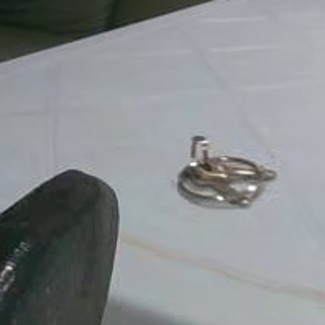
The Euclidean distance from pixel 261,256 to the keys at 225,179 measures 0.064 meters.
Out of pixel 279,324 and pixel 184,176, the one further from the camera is pixel 184,176.
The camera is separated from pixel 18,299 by 0.070 meters.
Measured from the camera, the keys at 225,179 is 0.321 meters away.
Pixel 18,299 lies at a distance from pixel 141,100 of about 0.375 meters.
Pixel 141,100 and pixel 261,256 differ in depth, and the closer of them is pixel 261,256.
